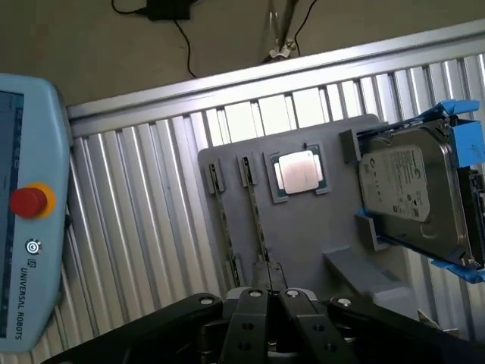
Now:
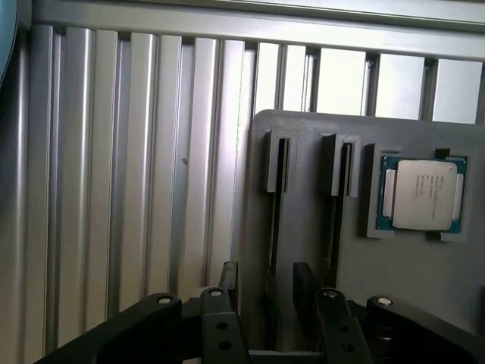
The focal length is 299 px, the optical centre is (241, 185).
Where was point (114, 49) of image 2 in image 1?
[115, 140]
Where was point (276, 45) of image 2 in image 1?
[200, 112]
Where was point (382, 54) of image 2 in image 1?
[259, 100]
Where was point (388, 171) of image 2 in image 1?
[275, 164]
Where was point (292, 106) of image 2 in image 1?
[218, 143]
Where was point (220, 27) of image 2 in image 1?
[166, 111]
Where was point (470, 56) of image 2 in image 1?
[308, 86]
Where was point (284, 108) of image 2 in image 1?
[213, 145]
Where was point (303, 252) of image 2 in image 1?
[245, 221]
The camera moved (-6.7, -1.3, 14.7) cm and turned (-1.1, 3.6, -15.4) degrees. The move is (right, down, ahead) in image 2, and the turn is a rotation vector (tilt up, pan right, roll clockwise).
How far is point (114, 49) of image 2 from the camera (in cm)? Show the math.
Same point in image 1: (115, 140)
Lens distortion: small
Without the rotation = (115, 140) rotated by (1.1, -3.6, 15.4) degrees = (110, 97)
Parallax in y = 97 − 49 = 48 px
Pixels from centre = 97 − 185 = -88 px
Depth = (focal length × move down − pixels from centre × move ahead) / parallax = (299 × (-1.3) − (-88) × 14.7) / 48 = (-388.7 − (-1293.6)) / 48 = 904.9 / 48 = 18.9 cm
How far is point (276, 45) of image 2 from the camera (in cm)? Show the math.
Same point in image 1: (200, 112)
Lens distortion: small
Without the rotation = (200, 112) rotated by (1.1, -3.6, 15.4) degrees = (203, 94)
Parallax in x = 203 − 276 = -73 px
Pixels from centre = 203 − 241 = -38 px
Depth = (focal length × move right − pixels from centre × move ahead) / parallax = (299 × (-6.7) − (-38) × 14.7) / (-73) = (-2003.3 − (-558.6)) / (-73) = -1444.7 / (-73) = 19.8 cm
